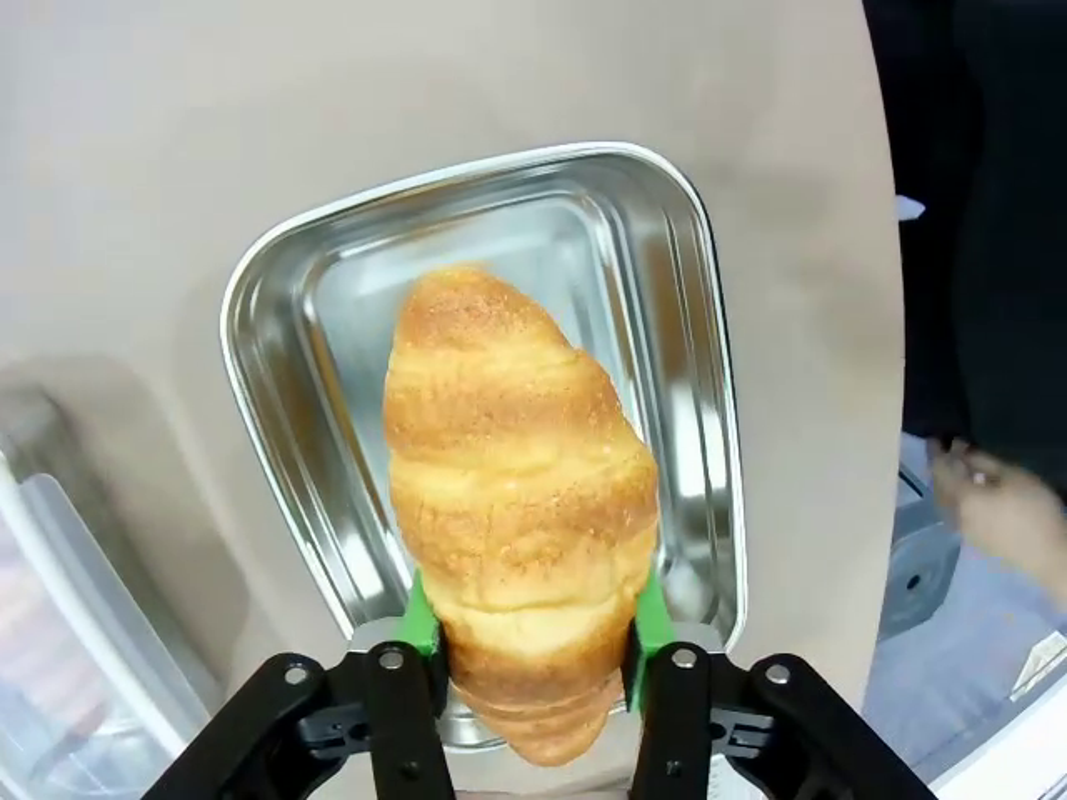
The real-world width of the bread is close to 0.051 m.
